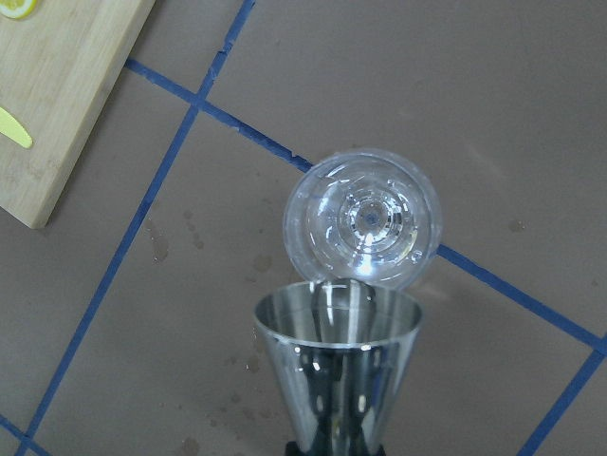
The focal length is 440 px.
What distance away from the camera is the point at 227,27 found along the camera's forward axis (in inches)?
15.53

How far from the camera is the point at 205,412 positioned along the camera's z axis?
42.1cm

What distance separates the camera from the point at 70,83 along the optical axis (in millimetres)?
413

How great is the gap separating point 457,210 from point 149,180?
0.28 meters

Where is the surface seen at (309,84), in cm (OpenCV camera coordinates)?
(0.5, -12.7, 38.2)

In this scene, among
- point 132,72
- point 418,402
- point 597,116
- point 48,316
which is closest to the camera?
point 597,116

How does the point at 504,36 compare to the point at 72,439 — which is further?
the point at 72,439

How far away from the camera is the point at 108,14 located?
15.79 inches

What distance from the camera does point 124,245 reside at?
430mm

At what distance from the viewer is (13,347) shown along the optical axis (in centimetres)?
46.5

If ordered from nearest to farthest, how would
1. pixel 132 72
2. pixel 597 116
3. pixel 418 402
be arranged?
pixel 597 116 → pixel 418 402 → pixel 132 72

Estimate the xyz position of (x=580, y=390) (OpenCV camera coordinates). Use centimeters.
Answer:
(21.9, 12.7, 34.8)

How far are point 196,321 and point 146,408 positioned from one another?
0.348 feet

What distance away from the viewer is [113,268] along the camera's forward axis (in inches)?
17.09

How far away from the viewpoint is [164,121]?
413mm

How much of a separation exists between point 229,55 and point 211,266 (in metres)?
0.19

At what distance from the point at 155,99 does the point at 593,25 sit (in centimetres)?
36.9

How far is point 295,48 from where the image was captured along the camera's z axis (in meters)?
0.38

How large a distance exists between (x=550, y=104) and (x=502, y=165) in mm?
58

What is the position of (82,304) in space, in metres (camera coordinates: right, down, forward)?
(-0.222, 0.074, 0.444)

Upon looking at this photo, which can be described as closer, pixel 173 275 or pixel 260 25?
pixel 260 25

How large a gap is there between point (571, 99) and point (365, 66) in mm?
162
